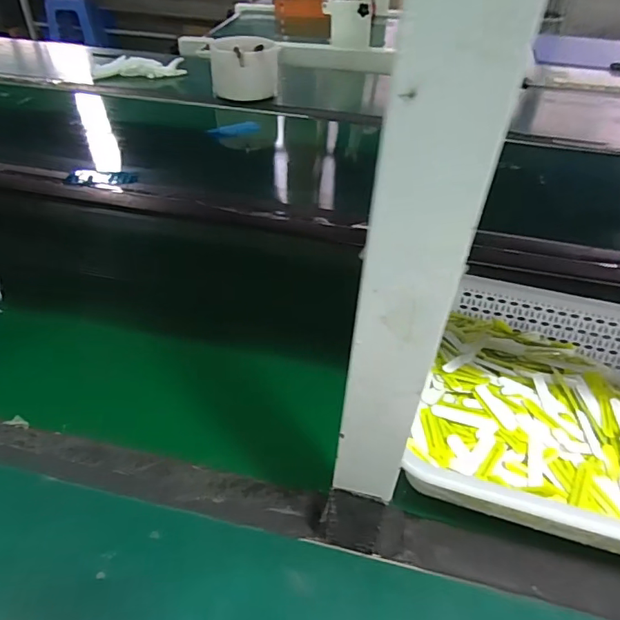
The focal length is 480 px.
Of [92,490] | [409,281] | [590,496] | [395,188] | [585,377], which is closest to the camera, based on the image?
[395,188]

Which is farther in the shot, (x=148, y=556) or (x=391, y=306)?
(x=148, y=556)

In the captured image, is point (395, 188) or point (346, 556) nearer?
point (395, 188)

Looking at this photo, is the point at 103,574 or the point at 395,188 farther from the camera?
the point at 103,574

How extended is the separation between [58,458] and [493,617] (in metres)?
0.40

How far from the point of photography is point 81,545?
1.270 feet

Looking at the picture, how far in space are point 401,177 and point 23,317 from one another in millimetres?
631

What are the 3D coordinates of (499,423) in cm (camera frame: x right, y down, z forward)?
(16.4, 9.9, 41.3)

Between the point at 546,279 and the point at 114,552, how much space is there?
69.0 cm

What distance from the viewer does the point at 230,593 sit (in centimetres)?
36.4

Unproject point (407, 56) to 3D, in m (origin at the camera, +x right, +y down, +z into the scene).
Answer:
(0.031, -0.080, 0.150)

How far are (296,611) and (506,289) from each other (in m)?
0.38

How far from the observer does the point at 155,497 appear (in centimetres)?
41.5

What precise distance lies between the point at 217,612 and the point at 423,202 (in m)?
0.34

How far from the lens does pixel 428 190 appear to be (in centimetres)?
17.9

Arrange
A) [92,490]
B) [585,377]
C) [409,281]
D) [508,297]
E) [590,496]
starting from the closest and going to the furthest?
[409,281] → [590,496] → [92,490] → [585,377] → [508,297]

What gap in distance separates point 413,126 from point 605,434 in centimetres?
37.9

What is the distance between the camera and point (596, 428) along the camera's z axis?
423mm

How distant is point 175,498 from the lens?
1.365 ft

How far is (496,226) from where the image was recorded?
2284mm

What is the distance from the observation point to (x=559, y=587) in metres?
0.38

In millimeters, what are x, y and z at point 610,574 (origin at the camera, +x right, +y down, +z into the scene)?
(241, 212, 382)

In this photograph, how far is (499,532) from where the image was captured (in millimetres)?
402
